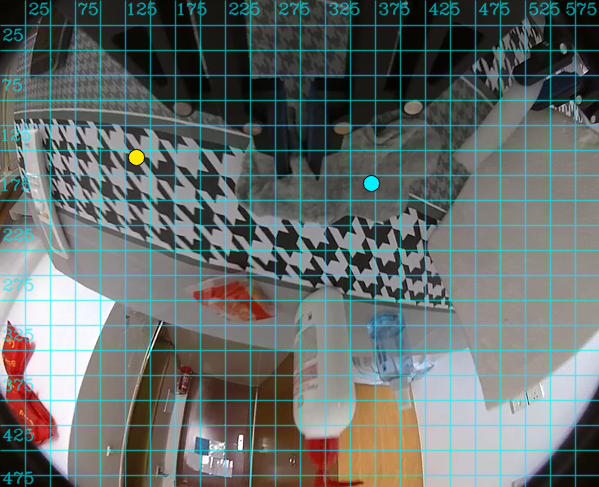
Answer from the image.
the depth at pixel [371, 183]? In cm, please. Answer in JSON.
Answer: {"answer_cm": 13.7}
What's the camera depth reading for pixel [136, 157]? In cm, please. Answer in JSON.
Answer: {"answer_cm": 14.2}
